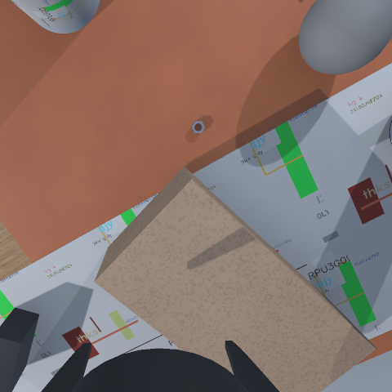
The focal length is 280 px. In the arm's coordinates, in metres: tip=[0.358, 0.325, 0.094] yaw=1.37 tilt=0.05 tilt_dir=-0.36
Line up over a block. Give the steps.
Block: pixel (10, 351)
Going straight down, the gripper lands at: (157, 306)
Error right in the image ≈ -0.129 m
Error up in the image ≈ -0.060 m
Image right, in the arm's axes = (cos(yaw), sin(yaw)) = (cos(1.37), sin(1.37)) = (0.199, 0.980)
Image up, in the arm's axes = (-sin(yaw), cos(yaw)) = (-0.980, 0.199)
Move = error right * image right + error up * image up = -0.129 * (0.199, 0.980) + (-0.060) * (-0.980, 0.199) = (0.033, -0.138) m
Target = tip + move = (0.358, 0.325) + (0.033, -0.138) = (0.391, 0.187) m
Distance to move = sqrt(0.033^2 + (-0.138)^2) = 0.142 m
Already lined up (within 0.02 m)? 0.142 >= 0.02, so no
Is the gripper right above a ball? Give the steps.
Ball: pixel (346, 33)
Going straight down, the gripper lands at: (157, 306)
Error right in the image ≈ 0.119 m
Error up in the image ≈ 0.183 m
Image right, in the arm's axes = (cos(yaw), sin(yaw)) = (cos(1.37), sin(1.37)) = (0.199, 0.980)
Image up, in the arm's axes = (-sin(yaw), cos(yaw)) = (-0.980, 0.199)
Move = error right * image right + error up * image up = 0.119 * (0.199, 0.980) + 0.183 * (-0.980, 0.199) = (-0.156, 0.153) m
Target = tip + move = (0.358, 0.325) + (-0.156, 0.153) = (0.202, 0.478) m
Distance to move = sqrt((-0.156)^2 + 0.153^2) = 0.219 m
Lined up (within 0.02 m)? 0.219 >= 0.02, so no
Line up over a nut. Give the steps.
Nut: pixel (202, 127)
Going straight down, the gripper lands at: (157, 306)
Error right in the image ≈ 0.038 m
Error up in the image ≈ 0.128 m
Image right, in the arm's axes = (cos(yaw), sin(yaw)) = (cos(1.37), sin(1.37)) = (0.199, 0.980)
Image up, in the arm's axes = (-sin(yaw), cos(yaw)) = (-0.980, 0.199)
Move = error right * image right + error up * image up = 0.038 * (0.199, 0.980) + 0.128 * (-0.980, 0.199) = (-0.118, 0.063) m
Target = tip + move = (0.358, 0.325) + (-0.118, 0.063) = (0.240, 0.388) m
Distance to move = sqrt((-0.118)^2 + 0.063^2) = 0.134 m
Already lined up (within 0.02 m)? 0.134 >= 0.02, so no
